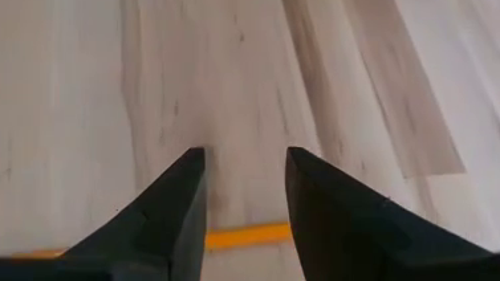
Query: How much do I need to move up or down, in my own frame, to center the gripper on the orange pencil at x=242, y=236? Reply in plain English.
Result: 6.9 centimeters down in the wrist view.
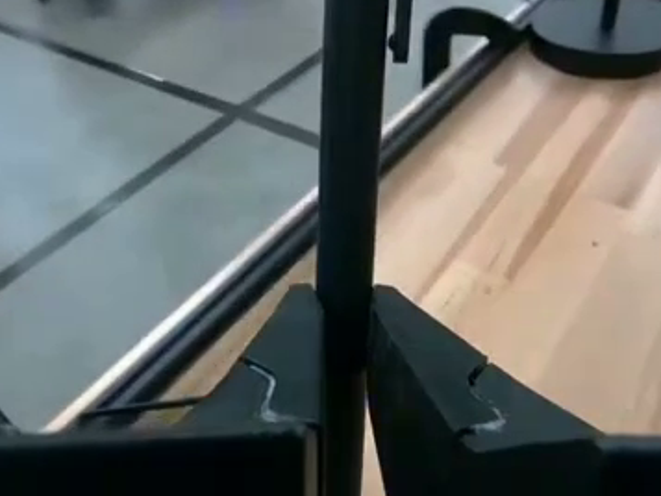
Query: How much do I need to move up or down, in my own frame, to center the gripper on the black pen at x=356, y=97? Reply in plain English.
Result: 4.1 centimeters up in the wrist view.
